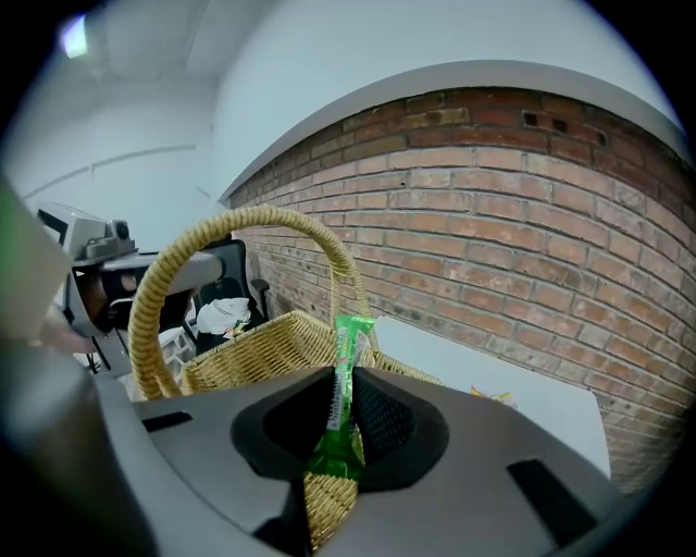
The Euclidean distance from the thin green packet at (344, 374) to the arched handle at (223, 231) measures 104 mm.
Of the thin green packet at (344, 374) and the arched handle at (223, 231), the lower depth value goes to the arched handle.
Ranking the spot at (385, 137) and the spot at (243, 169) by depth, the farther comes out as the spot at (243, 169).
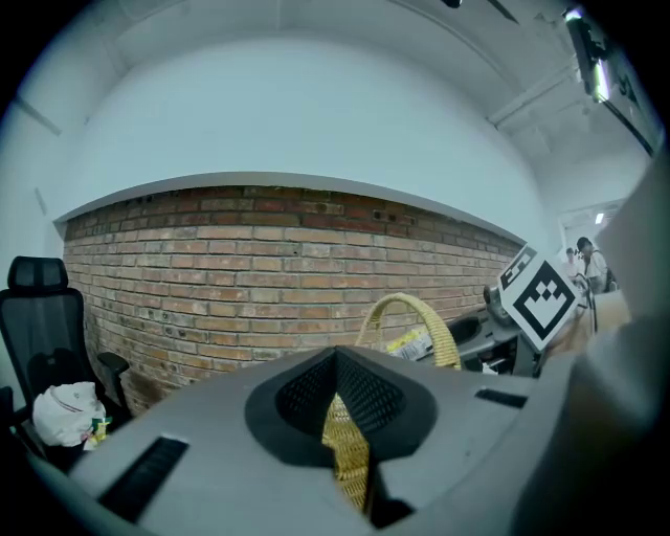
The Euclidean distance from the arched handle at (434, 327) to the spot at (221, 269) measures 653 mm.
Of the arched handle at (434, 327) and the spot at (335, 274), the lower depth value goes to the arched handle at (434, 327).
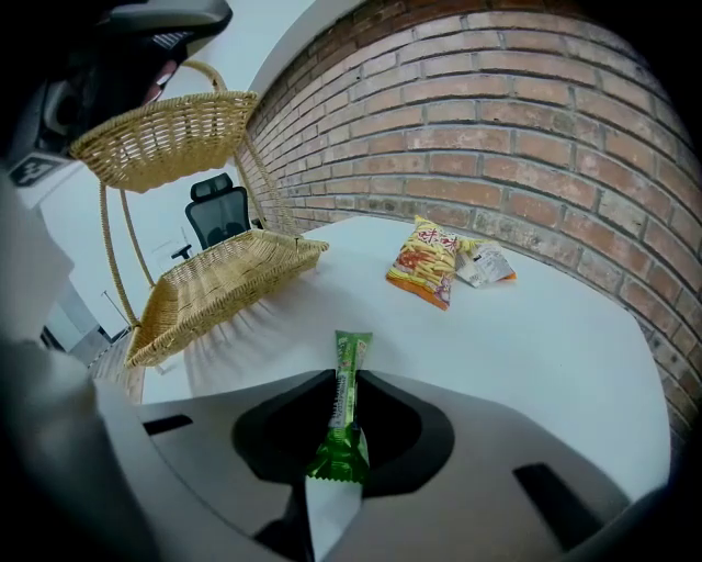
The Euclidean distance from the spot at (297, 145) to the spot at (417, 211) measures 638 mm.
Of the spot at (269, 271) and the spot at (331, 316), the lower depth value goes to the spot at (269, 271).
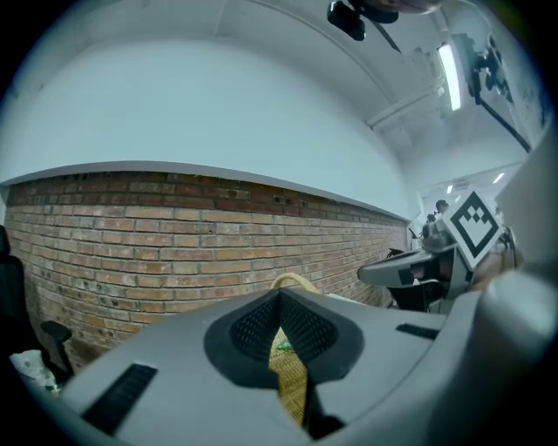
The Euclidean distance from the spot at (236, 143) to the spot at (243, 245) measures 470 mm.
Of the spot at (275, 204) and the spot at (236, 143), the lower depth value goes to the spot at (236, 143).
